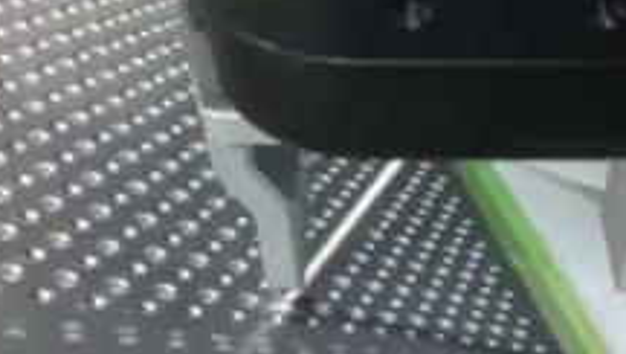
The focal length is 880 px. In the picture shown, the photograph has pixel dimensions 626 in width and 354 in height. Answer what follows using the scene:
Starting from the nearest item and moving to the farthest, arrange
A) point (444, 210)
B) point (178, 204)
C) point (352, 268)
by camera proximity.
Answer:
point (178, 204), point (352, 268), point (444, 210)

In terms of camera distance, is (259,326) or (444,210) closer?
(259,326)

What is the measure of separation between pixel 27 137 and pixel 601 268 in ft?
1.342

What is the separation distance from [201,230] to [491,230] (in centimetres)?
23.1

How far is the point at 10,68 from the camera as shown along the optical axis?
41.4 cm

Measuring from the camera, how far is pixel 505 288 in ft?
1.681

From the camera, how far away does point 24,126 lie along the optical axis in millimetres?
389

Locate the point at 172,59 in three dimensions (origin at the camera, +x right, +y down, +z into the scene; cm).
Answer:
(-7.7, -6.5, 50.0)

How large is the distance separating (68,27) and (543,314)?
30.9cm

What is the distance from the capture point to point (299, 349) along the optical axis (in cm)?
37.4

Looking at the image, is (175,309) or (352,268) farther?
(352,268)

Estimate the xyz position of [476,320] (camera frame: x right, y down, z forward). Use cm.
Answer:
(8.9, 7.8, 46.9)

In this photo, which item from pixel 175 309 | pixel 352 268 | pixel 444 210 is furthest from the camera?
pixel 444 210

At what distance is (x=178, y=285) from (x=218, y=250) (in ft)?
0.114

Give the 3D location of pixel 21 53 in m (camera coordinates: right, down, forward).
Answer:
(-0.135, -0.057, 0.432)

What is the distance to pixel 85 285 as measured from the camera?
338mm

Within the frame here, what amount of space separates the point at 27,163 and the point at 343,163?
19.8 centimetres

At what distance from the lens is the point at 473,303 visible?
1.580ft

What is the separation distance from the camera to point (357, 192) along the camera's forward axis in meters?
0.503

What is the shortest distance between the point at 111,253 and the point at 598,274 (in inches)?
14.83

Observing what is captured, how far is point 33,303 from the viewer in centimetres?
31.9

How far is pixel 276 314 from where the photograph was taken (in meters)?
0.384
